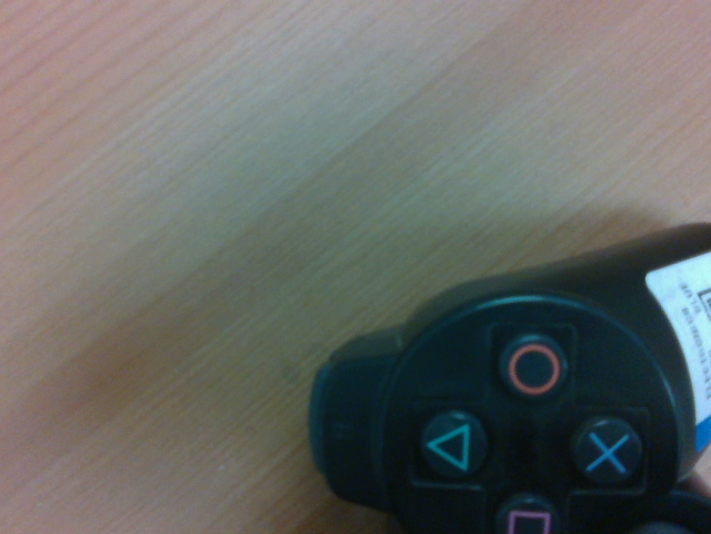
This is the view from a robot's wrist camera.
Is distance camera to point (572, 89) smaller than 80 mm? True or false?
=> false
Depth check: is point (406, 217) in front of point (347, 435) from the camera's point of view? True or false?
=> false
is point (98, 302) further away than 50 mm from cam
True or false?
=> true
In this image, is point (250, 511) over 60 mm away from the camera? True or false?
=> true
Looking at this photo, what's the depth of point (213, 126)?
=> about 131 mm
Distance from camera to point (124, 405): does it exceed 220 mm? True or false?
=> false
